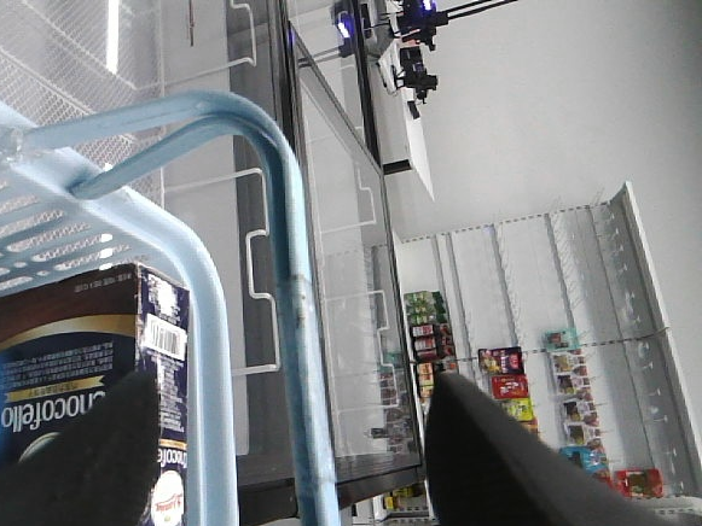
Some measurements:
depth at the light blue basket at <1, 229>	0.279m.
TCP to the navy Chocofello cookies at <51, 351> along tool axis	0.144m.
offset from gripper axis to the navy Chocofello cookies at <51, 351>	0.113m to the left, 0.068m down.
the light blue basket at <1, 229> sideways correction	0.136m to the left.
